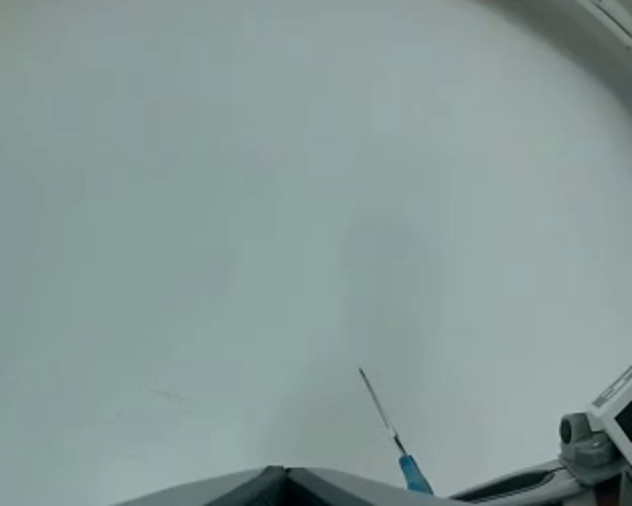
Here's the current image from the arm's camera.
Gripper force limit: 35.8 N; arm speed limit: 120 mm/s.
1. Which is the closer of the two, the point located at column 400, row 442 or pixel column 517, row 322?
the point located at column 400, row 442
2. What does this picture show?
It shows a mostly bare, pale surface with a slim blue-handled tool near the bottom and parts of grey and white equipment at the edges.
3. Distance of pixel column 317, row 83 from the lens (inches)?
30.1 inches
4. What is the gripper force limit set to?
35.8 N
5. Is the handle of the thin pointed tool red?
No, it's blue.
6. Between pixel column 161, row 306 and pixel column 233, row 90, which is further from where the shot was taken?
pixel column 233, row 90
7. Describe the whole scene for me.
A plain, pale surface fills most of the view, with soft shadows and a few faint marks on it. Near the bottom is a thin metal-shafted tool with a blue handle, beside the grey, dark-edged shape of what looks like the gripper. Some grey and white equipment shows in the lower right corner, and part of a pale object shows in the upper right.
